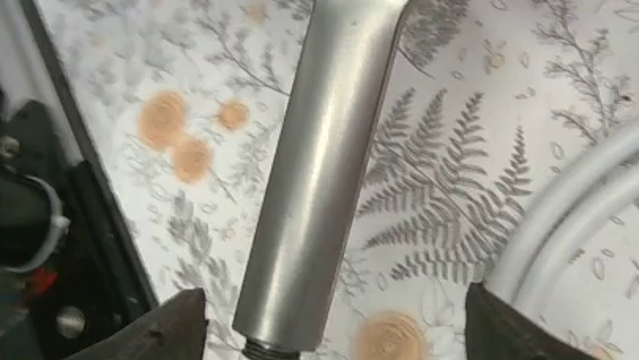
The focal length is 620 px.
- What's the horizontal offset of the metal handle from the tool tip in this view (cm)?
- left by 0.9 cm
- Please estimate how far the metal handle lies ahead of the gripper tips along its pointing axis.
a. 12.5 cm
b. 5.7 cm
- b.
